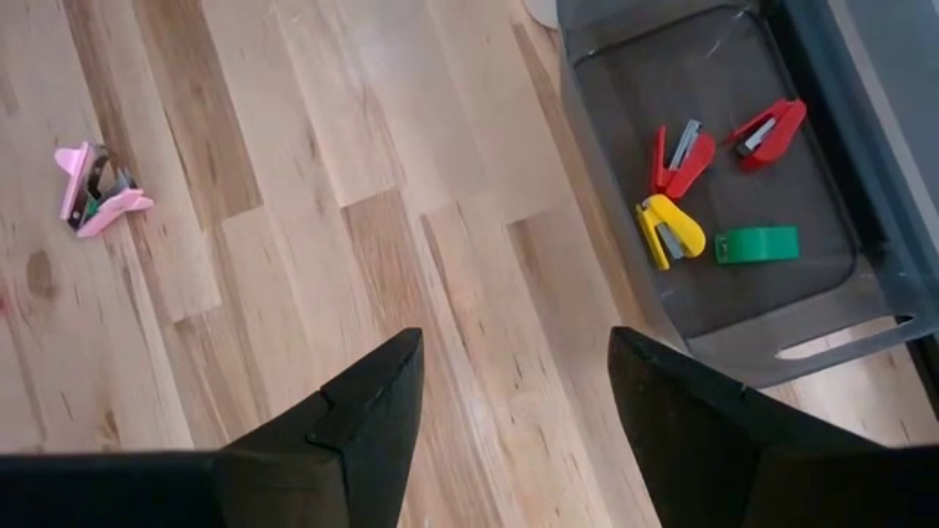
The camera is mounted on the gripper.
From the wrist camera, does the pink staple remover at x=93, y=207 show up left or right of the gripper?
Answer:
Left.
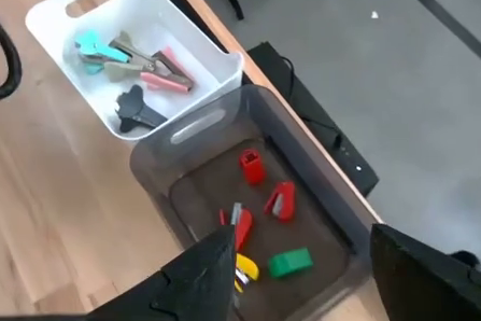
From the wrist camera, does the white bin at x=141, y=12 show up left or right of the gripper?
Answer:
Left.
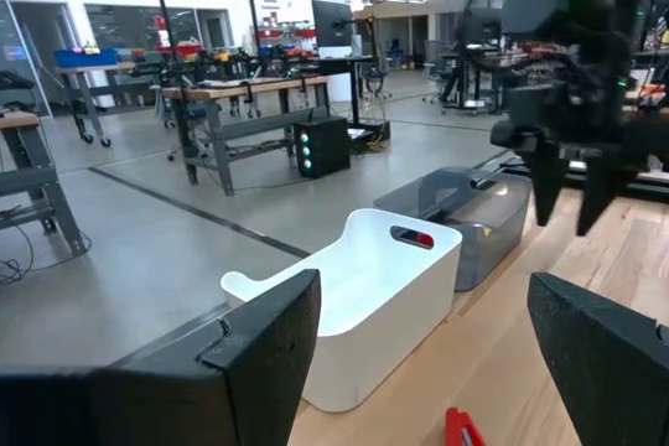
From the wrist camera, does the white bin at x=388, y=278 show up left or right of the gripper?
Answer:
Left.
